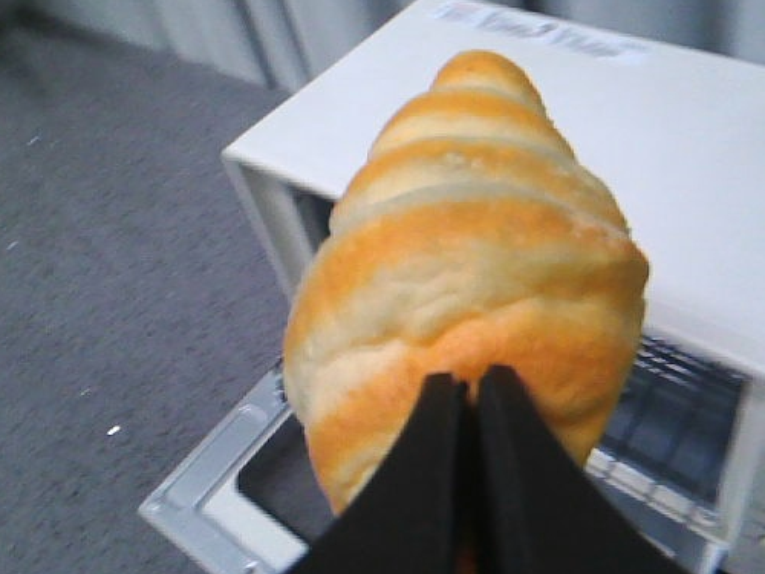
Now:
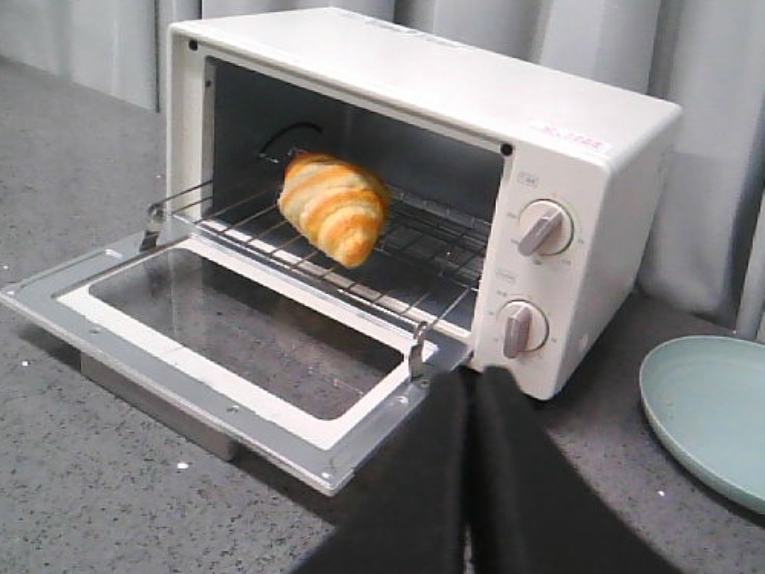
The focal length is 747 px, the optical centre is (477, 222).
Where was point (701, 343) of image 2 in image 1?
out of view
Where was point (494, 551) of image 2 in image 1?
on the gripper
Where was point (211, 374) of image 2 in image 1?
out of view
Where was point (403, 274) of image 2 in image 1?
hidden
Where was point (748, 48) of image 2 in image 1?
out of view
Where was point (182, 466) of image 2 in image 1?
out of view
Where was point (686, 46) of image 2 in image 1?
out of view
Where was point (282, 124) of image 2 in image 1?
hidden
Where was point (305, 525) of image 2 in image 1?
out of view
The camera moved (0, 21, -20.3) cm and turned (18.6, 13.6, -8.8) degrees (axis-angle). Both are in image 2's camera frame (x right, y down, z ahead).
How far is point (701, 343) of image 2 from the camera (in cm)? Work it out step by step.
In image 1: out of view, so can't triangulate
Estimated depth ≈ 63.1 cm
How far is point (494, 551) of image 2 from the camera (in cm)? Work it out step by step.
In image 1: it moves with the camera, so can't triangulate
Estimated depth ≈ 7.5 cm
